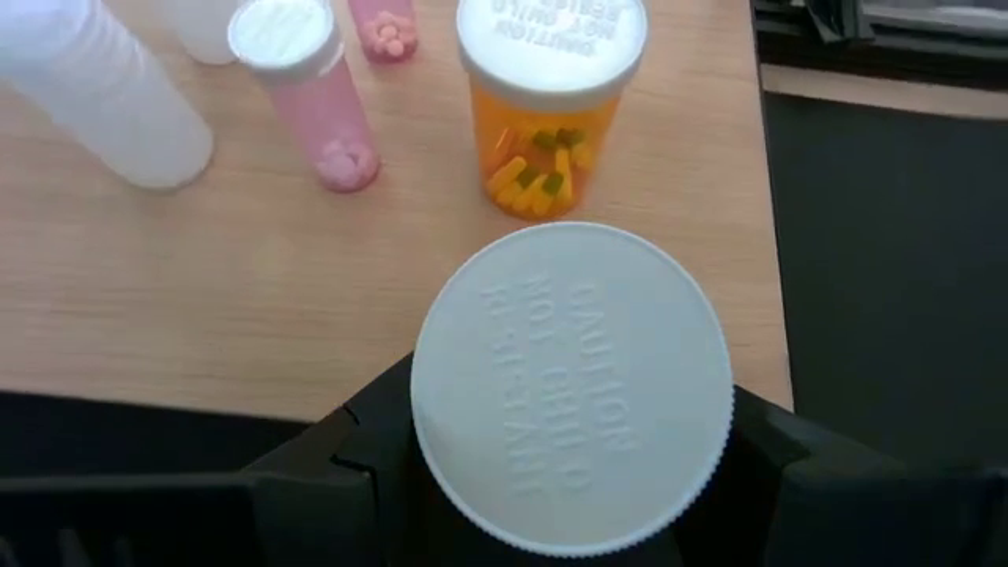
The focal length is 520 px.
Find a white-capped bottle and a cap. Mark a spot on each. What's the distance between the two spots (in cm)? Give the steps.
White-capped bottle: pixel (79, 63), depth ≈ 13.0 cm
Cap: pixel (572, 383), depth ≈ 7.2 cm
Difference across the image ≈ 13.7 cm
Depth difference = 13.0 − 7.2 = 5.8 cm
Straight-line distance = √(difference across the image² + depth difference²) = √(13.7² + 5.8²) = 14.9 cm
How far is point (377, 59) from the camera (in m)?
0.20
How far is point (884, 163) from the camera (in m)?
0.23
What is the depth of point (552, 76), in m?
0.11
